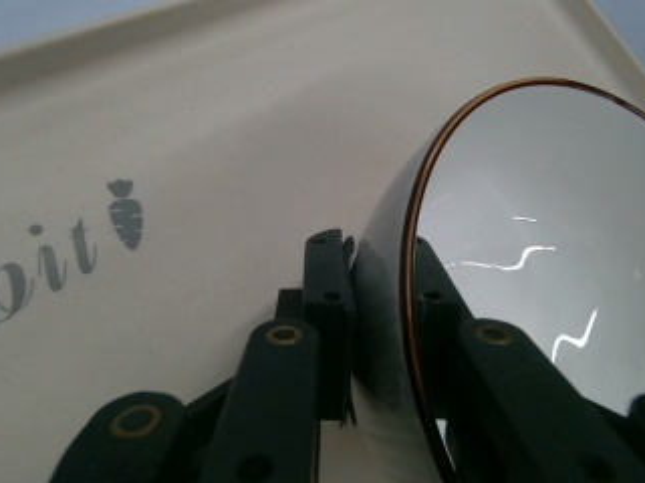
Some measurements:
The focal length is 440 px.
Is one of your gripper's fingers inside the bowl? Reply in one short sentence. Yes, one finger is inside the bowl.
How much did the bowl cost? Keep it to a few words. Can't tell from the photo.
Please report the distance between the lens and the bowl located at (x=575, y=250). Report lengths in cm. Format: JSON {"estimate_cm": 12.3}
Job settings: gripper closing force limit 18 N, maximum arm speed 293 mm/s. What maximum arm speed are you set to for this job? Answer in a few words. 293 mm/s
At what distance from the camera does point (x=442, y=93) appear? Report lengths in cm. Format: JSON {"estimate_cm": 18.2}
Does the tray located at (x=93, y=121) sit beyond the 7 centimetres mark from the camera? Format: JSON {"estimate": true}
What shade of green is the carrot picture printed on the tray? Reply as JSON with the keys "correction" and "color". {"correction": "The printed carrot is not green.", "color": "grey"}
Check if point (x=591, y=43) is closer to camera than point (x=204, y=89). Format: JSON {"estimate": false}
